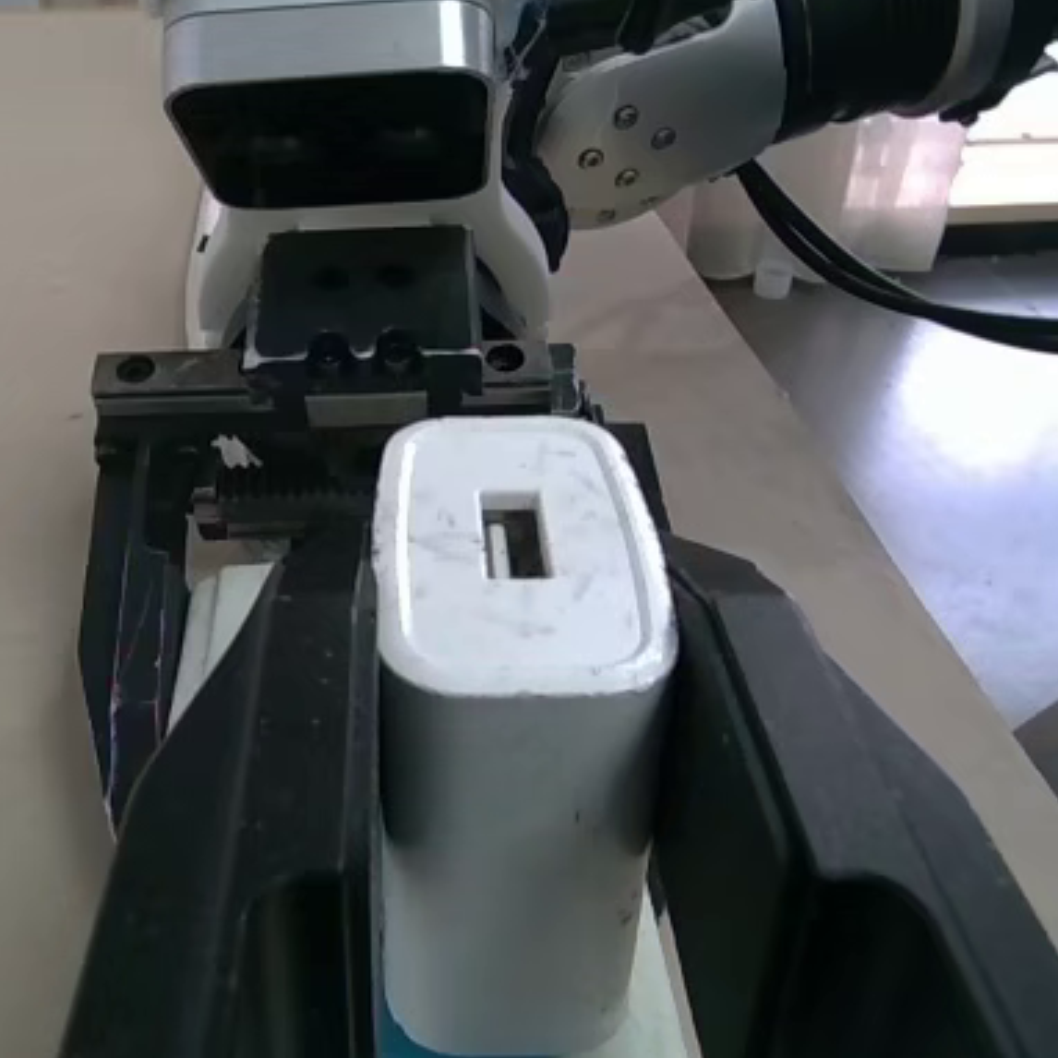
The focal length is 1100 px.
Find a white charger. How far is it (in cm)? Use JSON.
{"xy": [519, 729], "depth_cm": 7.5}
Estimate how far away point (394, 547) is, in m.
0.086
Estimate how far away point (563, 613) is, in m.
0.079
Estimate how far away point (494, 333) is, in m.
0.190
